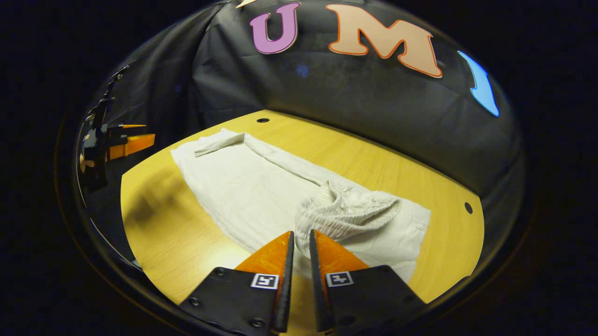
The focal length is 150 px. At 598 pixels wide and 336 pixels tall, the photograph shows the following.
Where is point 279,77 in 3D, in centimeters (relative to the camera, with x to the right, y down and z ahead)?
(-9.2, -48.2, 54.2)

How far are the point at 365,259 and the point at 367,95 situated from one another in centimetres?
50.3

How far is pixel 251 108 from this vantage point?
726 millimetres

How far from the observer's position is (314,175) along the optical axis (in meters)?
0.320

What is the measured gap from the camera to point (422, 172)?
1.197ft

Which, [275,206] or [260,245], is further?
[275,206]

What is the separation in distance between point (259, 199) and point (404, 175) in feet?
1.249

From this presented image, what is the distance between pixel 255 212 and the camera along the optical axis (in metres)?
0.246

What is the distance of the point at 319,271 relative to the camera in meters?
0.071

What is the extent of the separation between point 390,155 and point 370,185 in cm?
20.1

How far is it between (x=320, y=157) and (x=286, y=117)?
1.272 feet

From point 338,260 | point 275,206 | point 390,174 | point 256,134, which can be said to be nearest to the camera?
point 338,260

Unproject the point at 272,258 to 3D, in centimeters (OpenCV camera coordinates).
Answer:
(-1.9, 6.9, 8.7)

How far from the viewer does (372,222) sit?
18.2 centimetres

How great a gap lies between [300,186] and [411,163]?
0.400 meters

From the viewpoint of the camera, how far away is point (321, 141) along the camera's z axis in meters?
0.477

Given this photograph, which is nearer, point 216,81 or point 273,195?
point 273,195

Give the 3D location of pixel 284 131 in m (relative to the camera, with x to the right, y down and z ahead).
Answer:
(-0.056, -0.171, 0.537)

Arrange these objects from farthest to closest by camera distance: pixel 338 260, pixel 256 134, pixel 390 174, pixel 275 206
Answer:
pixel 256 134, pixel 390 174, pixel 275 206, pixel 338 260

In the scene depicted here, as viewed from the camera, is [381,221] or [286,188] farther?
[286,188]

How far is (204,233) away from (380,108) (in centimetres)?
59.6

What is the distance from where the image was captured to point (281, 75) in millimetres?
529

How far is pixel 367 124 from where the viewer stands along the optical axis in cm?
47.3
